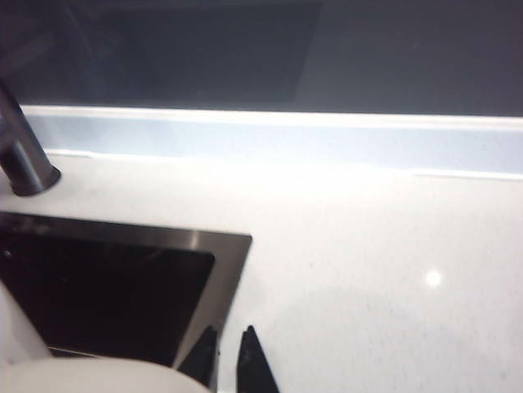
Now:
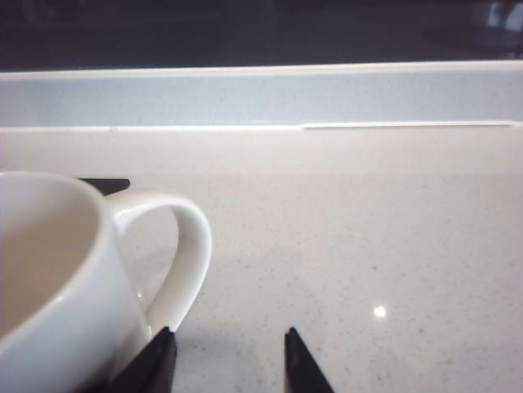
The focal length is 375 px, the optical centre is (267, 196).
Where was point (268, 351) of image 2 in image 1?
out of view
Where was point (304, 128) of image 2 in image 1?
[414, 175]
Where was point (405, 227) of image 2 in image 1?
out of view
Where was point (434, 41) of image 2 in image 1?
out of view
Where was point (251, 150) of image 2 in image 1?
[361, 201]
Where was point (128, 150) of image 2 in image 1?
[242, 193]
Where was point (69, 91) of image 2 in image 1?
[186, 131]
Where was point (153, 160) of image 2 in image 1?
[268, 208]
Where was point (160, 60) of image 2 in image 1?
[272, 104]
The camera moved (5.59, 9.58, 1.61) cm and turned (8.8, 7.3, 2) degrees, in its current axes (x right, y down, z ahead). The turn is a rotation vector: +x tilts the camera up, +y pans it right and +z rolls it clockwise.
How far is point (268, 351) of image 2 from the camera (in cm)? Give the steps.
Same point in image 1: out of view, so can't triangulate
Depth ≈ 16.2 cm
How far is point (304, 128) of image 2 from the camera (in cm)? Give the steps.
Same point in image 1: (414, 175)
Lens distortion: small
With the camera's turn undone = (414, 175) rotated by (-8.8, -7.3, -2) degrees = (362, 228)
Disparity in y = 228 − 128 = 100 px
Pixels from centre = 228 − 196 = 32 px
Depth = (focal length × move down − pixels from centre × move ahead) ÷ disparity = (375 × 9.58 − 32 × 1.61) ÷ 100 = (3592.5 − 51.52) ÷ 100 = 3540.98 ÷ 100 = 35.4 cm
